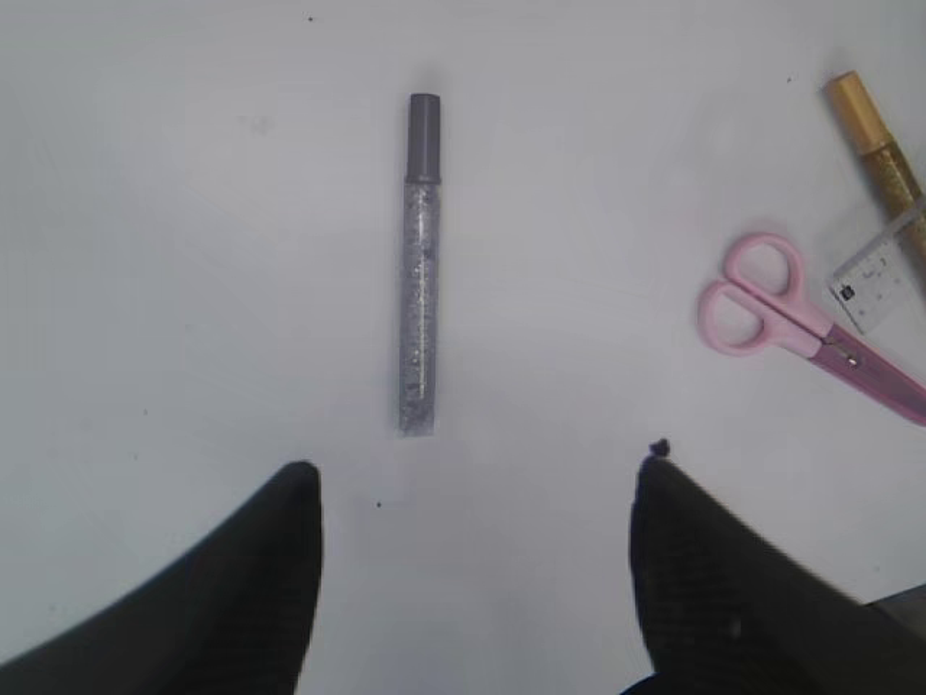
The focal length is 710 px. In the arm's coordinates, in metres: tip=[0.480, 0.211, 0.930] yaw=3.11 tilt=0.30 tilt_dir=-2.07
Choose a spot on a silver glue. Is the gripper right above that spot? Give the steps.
Silver glue: at (421, 261)
Going straight down, the gripper lands at: (416, 378)
Error right in the picture ≈ 0.003 m
Error up in the picture ≈ 0.044 m
Picture right, in the arm's axes = (cos(yaw), sin(yaw)) = (cos(3.11), sin(3.11)) = (-1.000, 0.032)
Picture up, in the arm's axes = (-sin(yaw), cos(yaw)) = (-0.032, -1.000)
Move = error right × picture right + error up × picture up = 0.003 × (-1.000, 0.032) + 0.044 × (-0.032, -1.000) = (-0.004, -0.044) m
Goal = tip + move = (0.480, 0.211) + (-0.004, -0.044) = (0.476, 0.167) m
Distance to move = √((-0.004)² + (-0.044)²) = 0.044 m
Lined up (within 0.02 m)? 0.044 ≥ 0.02, so no
